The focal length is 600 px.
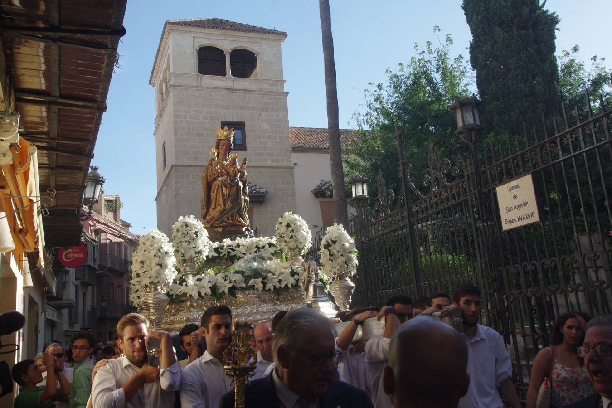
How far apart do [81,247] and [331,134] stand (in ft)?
24.8

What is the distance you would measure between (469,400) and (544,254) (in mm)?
9049

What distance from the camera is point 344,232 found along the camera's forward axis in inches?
322

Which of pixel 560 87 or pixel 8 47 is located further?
pixel 560 87

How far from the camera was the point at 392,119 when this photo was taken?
2230 cm

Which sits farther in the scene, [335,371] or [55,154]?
[55,154]

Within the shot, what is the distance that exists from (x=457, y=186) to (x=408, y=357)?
562 centimetres

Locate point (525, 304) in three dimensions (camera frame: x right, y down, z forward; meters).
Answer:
(2.33, 1.07, 6.35)

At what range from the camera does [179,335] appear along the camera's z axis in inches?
199

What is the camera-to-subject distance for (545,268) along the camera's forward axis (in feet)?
18.4

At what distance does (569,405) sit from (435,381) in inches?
63.4

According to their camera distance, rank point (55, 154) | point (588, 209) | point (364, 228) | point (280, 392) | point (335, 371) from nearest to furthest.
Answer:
point (280, 392) → point (335, 371) → point (55, 154) → point (364, 228) → point (588, 209)

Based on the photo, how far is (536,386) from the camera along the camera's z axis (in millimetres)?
4281

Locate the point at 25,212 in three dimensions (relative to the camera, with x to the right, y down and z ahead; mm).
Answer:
(-2944, 88, 6273)

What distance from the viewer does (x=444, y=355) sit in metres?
1.64

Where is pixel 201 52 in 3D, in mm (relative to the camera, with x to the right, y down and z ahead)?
(-5571, -8096, 32000)

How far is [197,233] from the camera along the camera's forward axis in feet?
24.5

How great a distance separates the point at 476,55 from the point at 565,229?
15882mm

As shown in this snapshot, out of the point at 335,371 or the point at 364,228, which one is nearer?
the point at 335,371

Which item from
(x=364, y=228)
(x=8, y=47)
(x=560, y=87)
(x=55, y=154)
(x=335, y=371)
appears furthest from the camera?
(x=560, y=87)

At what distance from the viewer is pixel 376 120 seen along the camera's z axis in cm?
2312

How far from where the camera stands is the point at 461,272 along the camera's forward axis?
6746 millimetres

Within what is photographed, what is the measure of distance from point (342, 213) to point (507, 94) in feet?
25.9
